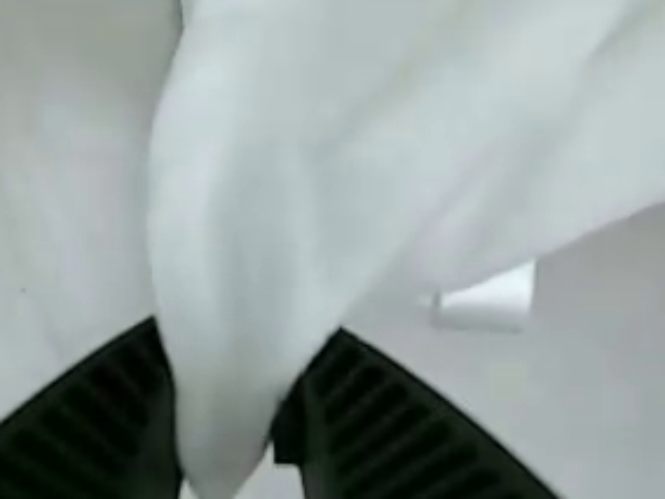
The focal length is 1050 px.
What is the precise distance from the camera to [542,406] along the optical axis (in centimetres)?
22.9

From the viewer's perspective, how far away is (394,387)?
11.8 cm

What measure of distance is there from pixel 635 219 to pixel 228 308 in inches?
4.40

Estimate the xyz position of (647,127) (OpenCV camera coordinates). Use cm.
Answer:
(5.2, -2.0, 17.6)

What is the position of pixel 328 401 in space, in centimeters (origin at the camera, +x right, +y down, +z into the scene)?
(0.0, 1.7, 11.7)

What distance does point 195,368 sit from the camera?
12.7 centimetres

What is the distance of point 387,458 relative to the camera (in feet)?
0.348

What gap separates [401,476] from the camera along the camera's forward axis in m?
0.103

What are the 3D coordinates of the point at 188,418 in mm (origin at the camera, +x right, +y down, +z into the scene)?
(-17, 20, 126)

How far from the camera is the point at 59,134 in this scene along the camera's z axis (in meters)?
0.221

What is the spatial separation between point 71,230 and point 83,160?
1.6 cm

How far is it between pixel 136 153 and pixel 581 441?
4.43 inches

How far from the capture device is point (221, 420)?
0.126 metres

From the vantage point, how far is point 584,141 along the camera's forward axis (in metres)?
0.173

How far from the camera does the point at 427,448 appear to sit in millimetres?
107
